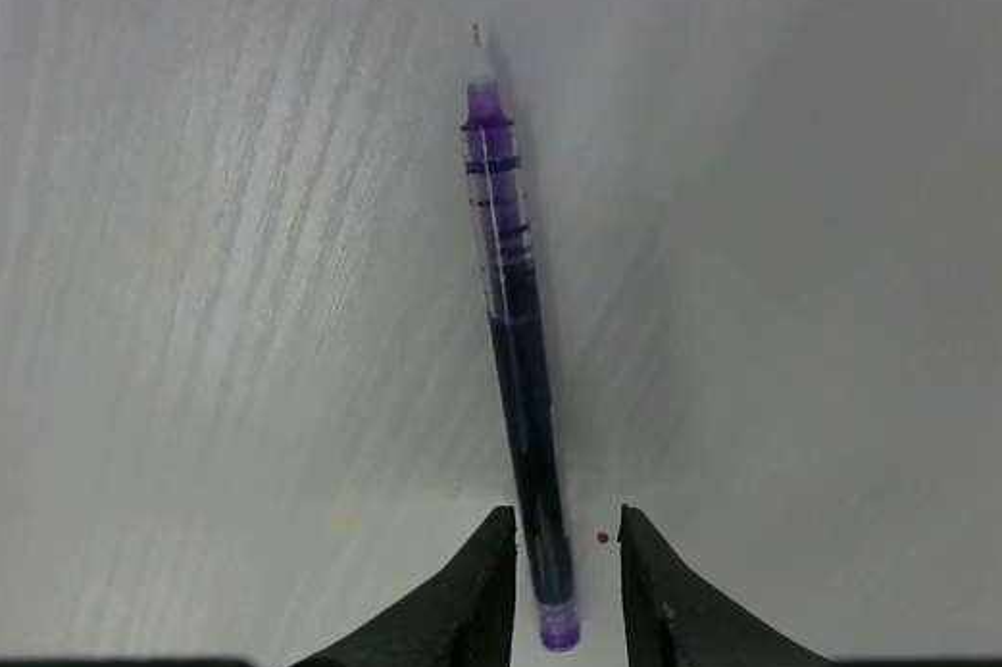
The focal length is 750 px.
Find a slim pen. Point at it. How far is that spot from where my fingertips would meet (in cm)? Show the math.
Where the fingertips would meet: at (563, 524), depth ≈ 14.9 cm
Slim pen: at (497, 200), depth ≈ 12.9 cm
Forward = object depth - fingertip depth = 12.9 - 14.9 = -2.0 cm
Right of the fingertips ≈ -1.1 cm
Down from the fingertips ≈ -5.8 cm
Straight-line distance = √(forward² + right² + down²) = √((-2.0)² + (-1.1)² + (-5.8)²) = 6.2 cm
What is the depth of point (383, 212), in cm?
13.3
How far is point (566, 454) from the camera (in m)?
0.15
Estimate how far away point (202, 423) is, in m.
0.15
